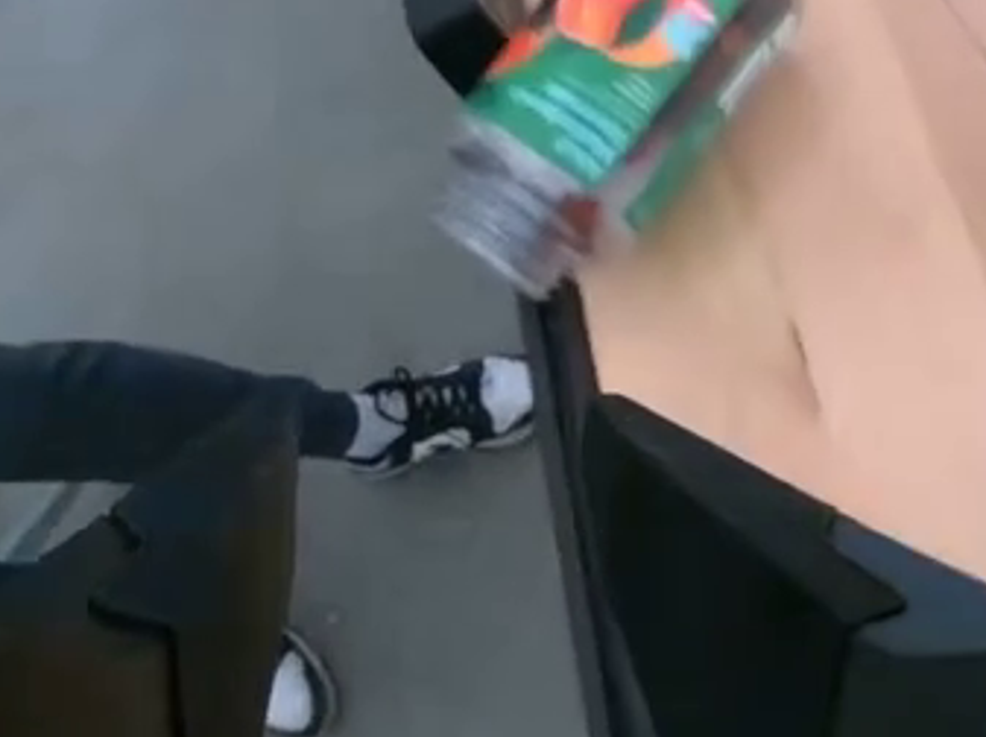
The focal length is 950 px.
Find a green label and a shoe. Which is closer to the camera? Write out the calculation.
Green label: at (586, 71), depth ≈ 24.5 cm
Shoe: at (457, 407), depth ≈ 116.3 cm
Depths: 24.5 < 116.3
Closer to the camera: green label
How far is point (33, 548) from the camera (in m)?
1.432
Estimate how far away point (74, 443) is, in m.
0.868
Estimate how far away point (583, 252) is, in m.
0.266
